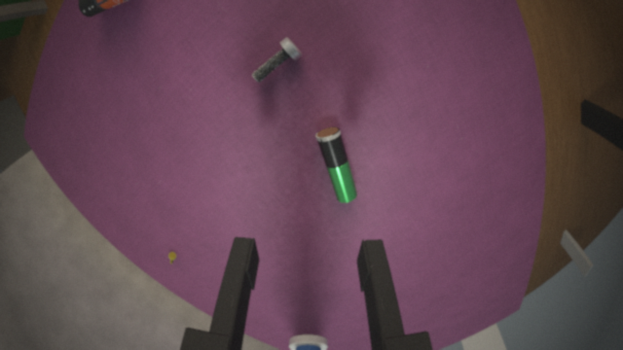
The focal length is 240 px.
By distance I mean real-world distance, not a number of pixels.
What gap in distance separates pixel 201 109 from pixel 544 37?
1770mm

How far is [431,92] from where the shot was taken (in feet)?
0.62

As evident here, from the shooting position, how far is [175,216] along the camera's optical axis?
0.27 meters

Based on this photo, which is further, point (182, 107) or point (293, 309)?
point (293, 309)

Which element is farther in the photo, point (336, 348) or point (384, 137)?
point (336, 348)

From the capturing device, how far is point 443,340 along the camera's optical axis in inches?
21.58

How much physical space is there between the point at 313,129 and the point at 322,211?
0.09m

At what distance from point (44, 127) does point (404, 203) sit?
0.52 m

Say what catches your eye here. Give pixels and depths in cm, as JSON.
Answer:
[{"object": "bolt", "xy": [277, 59], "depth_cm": 16.6}, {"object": "battery", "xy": [337, 163], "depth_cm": 20.3}]

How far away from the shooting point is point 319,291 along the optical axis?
1.126 feet

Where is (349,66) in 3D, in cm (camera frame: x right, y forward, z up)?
(3.1, 18.0, 8.8)

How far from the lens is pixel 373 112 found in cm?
20.0

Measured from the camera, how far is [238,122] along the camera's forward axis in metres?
0.20

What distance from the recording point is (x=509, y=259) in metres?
0.33

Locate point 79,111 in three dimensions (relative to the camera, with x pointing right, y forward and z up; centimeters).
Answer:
(-28.6, 18.8, 7.9)

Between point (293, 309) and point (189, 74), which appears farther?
point (293, 309)

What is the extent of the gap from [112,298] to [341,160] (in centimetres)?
50.9

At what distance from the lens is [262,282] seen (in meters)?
0.33
